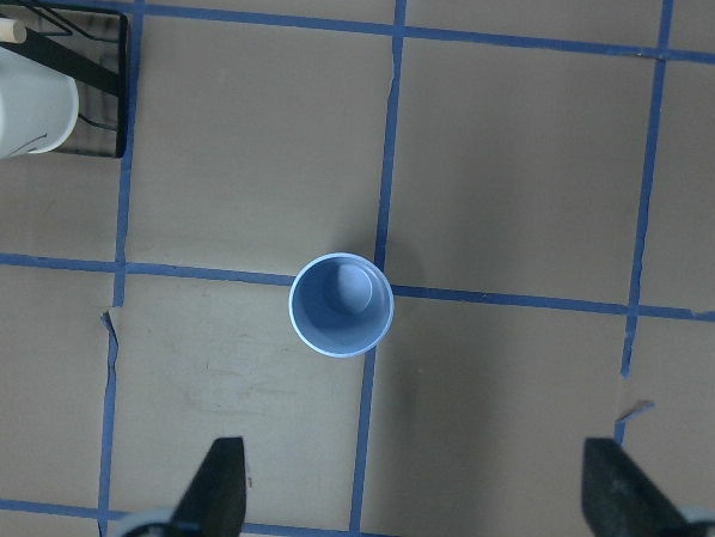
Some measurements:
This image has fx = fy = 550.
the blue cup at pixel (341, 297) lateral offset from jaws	left: 0.039 metres
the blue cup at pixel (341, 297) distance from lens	0.519 metres
